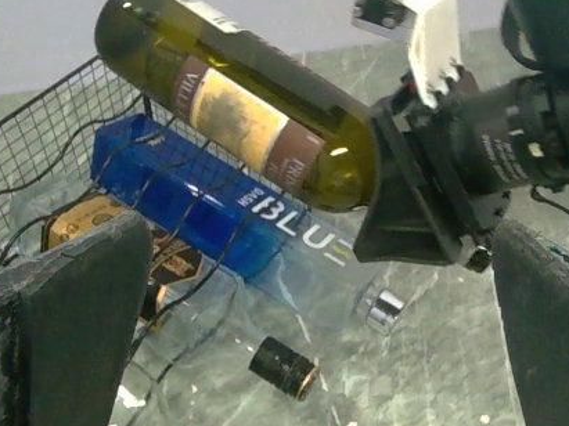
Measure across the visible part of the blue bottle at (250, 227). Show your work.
Physical span ≈ 31.1 cm
Edge pixels: (100, 129), (394, 321)
Span in pixels = √((394 - 100)² + (321 - 129)²) = 351 px
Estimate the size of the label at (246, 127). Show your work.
Physical span ≈ 10.0 cm
Edge pixels: (176, 82), (309, 168)
Span in pixels = √((309 - 176)² + (168 - 82)²) = 158 px
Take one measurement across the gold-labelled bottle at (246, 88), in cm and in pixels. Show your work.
Physical span ≈ 7.0 cm
Edge pixels: (213, 140), (273, 47)
Span in pixels = √((273 - 213)² + (140 - 47)²) = 111 px
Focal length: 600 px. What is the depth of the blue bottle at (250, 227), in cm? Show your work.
Depth = focal length · physical span / span in pixels = 600 · 31.1 / 351 = 53.2 cm
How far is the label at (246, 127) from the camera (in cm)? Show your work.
Depth = focal length · physical span / span in pixels = 600 · 10.0 / 158 = 38.0 cm
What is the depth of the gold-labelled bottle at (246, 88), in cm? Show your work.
Depth = focal length · physical span / span in pixels = 600 · 7.0 / 111 = 37.8 cm
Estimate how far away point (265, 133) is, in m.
0.360
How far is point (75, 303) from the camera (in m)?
0.104
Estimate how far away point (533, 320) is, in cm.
11.6
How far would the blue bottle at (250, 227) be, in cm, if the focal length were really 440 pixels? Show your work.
Depth = focal length · physical span / span in pixels = 440 · 31.1 / 351 = 39.0 cm
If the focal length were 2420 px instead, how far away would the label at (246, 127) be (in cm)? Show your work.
Depth = focal length · physical span / span in pixels = 2420 · 10.0 / 158 = 153.2 cm
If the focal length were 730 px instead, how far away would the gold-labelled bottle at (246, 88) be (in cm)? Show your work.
Depth = focal length · physical span / span in pixels = 730 · 7.0 / 111 = 46.0 cm
